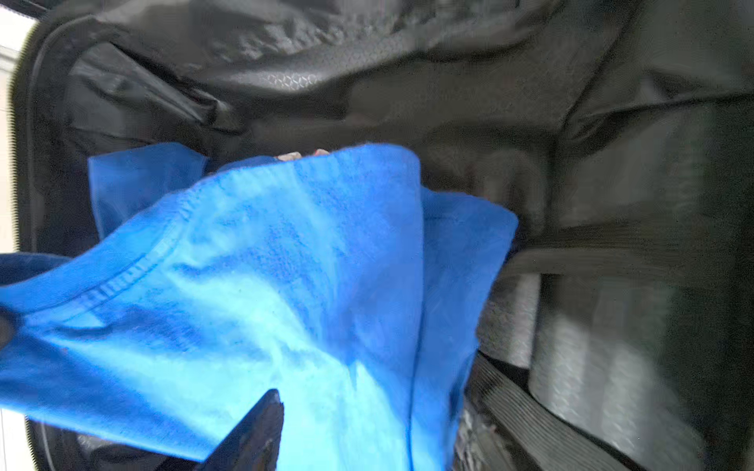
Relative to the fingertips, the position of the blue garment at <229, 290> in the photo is higher.
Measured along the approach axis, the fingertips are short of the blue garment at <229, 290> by 0.039 m.
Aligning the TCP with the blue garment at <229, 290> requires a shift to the left.
